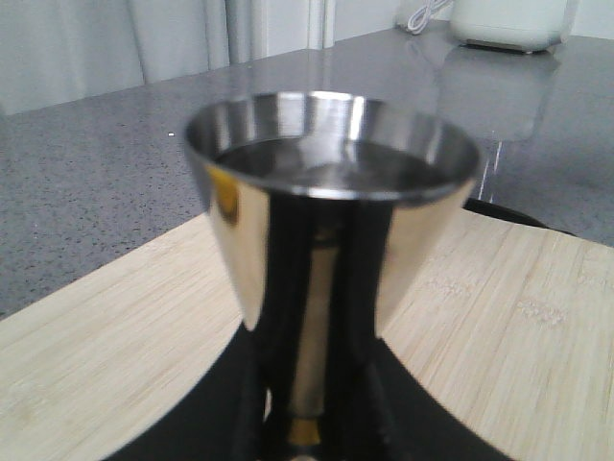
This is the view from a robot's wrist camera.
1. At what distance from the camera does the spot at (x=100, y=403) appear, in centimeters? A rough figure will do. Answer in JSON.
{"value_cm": 17}
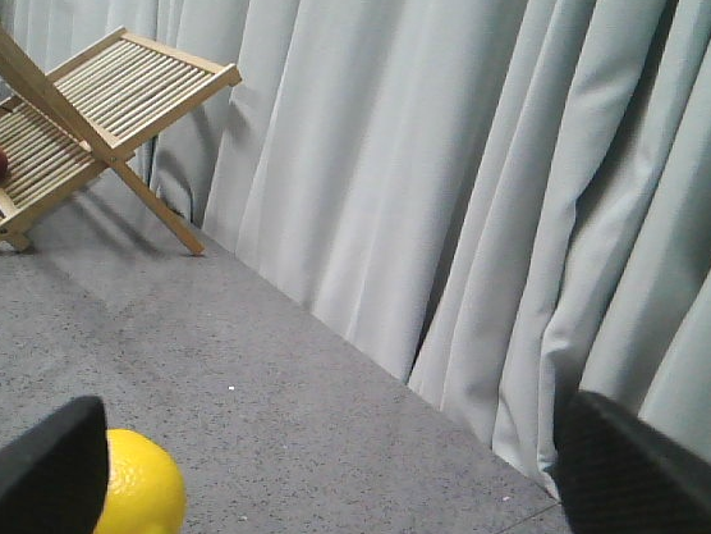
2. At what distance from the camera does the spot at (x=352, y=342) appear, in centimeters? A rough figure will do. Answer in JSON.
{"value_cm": 77}
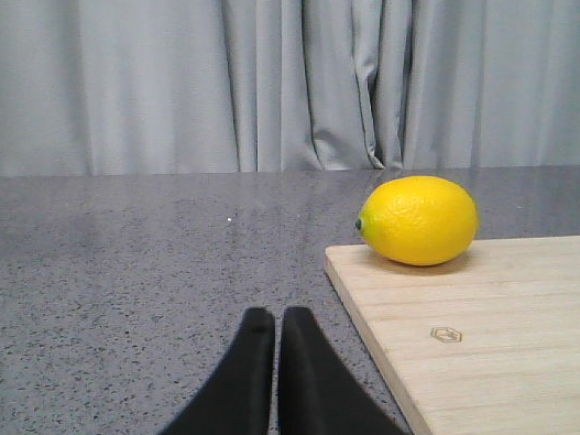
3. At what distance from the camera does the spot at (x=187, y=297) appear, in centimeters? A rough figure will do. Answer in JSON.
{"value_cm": 39}
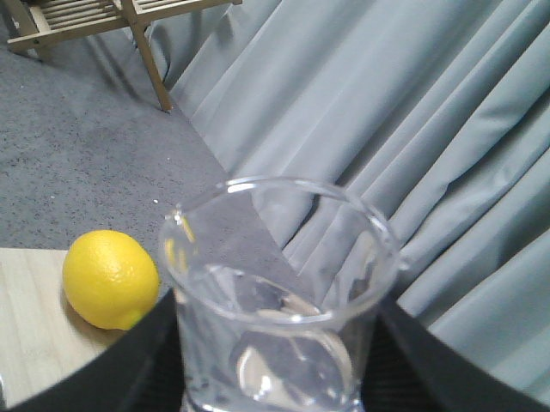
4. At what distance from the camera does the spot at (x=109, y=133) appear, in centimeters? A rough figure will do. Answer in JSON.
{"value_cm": 64}
